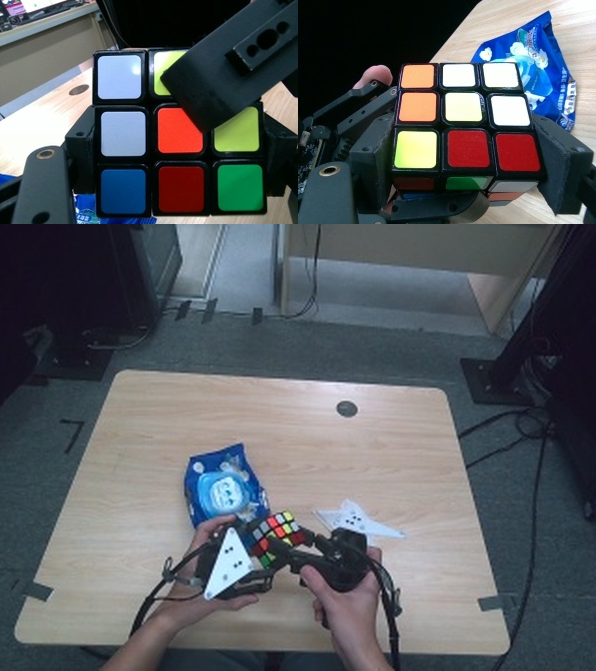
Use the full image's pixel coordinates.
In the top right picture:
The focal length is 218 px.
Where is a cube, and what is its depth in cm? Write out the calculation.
Location: (463, 119)
Opposite edges: (394, 134), (535, 134)
Span in pixels = 535 - 394 = 141 px
Actual span ≈ 5.5 cm
Depth = focal length * actual span / span in pixels = 218 * 5.5 / 141 = 8.5 cm
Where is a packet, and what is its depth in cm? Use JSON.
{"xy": [536, 65], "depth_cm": 26.2}
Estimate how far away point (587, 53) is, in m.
0.262
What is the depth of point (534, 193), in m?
0.197
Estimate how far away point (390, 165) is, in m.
0.077
